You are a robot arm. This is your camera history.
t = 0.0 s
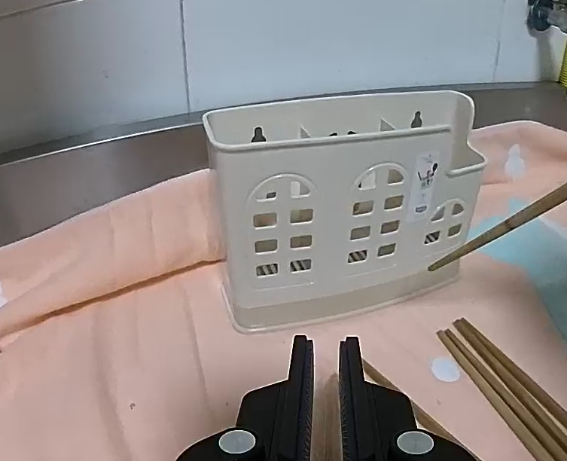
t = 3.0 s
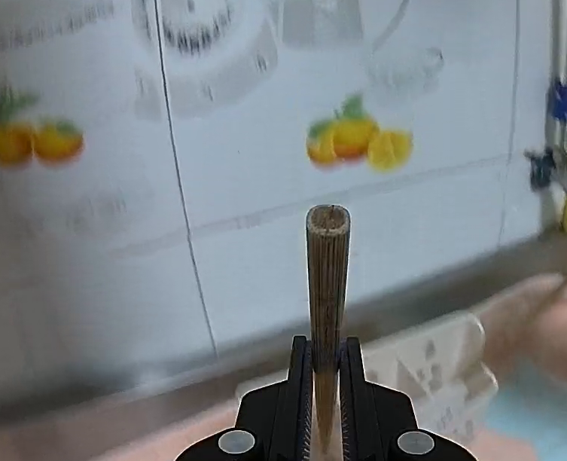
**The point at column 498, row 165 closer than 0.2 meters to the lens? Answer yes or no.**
No

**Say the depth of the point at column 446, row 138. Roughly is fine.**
Maybe 0.39 meters.

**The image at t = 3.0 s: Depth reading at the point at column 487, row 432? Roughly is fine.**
Close to 0.39 meters.

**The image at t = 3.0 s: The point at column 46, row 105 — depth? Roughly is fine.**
The point at column 46, row 105 sits about 0.26 meters away.

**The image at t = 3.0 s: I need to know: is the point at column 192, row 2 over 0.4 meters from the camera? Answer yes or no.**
No

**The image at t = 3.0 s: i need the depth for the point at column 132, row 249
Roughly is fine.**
Maybe 0.33 meters.

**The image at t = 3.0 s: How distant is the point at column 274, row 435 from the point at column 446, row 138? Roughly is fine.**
Approximately 0.37 meters.

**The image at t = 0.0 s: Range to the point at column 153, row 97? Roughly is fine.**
Roughly 0.35 meters.

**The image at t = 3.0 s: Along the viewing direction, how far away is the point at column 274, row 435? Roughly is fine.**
Maybe 0.08 meters.

